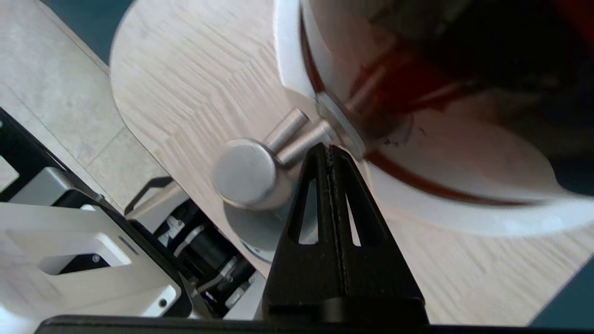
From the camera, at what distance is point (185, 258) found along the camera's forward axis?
955mm

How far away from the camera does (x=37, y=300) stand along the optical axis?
0.230 meters

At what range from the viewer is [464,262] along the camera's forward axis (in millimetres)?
342

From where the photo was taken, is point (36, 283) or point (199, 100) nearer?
point (36, 283)

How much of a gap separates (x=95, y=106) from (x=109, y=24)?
24.38 inches

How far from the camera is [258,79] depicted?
1.261 feet

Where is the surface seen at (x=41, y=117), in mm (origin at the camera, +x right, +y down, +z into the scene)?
(-1148, -223, 1330)

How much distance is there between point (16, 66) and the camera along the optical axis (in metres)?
1.381

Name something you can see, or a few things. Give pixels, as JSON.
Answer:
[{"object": "tap", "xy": [245, 174]}, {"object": "cup", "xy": [250, 232]}]

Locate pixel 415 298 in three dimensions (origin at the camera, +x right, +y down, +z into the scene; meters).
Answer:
(0.027, 0.030, 0.066)

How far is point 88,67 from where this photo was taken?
52.04 inches

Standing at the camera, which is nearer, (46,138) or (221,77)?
(221,77)

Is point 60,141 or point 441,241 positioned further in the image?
point 60,141

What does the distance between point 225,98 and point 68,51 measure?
4.664 ft

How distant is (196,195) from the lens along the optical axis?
0.382 m

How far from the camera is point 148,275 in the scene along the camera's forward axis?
40.1 cm

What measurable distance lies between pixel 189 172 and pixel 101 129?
1.147 m

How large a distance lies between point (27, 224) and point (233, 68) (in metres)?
0.282
